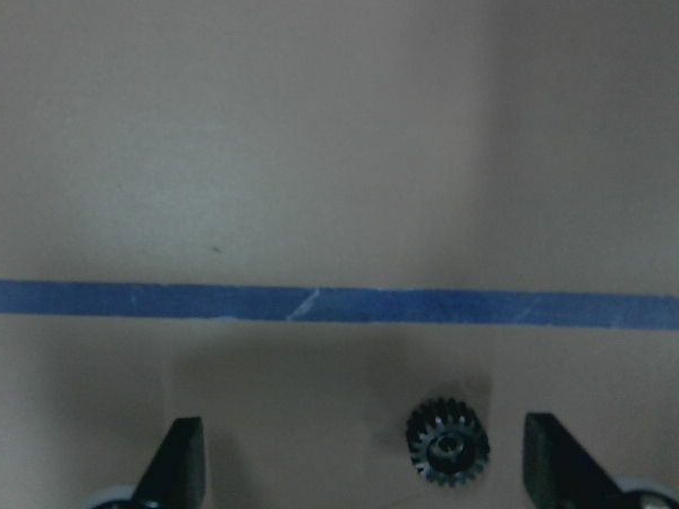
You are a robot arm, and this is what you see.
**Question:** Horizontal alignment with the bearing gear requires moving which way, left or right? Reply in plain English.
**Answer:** In this image, the bearing gear sits on the gripper's right.

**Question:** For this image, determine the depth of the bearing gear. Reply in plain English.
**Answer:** The depth of the bearing gear is 14.6cm.

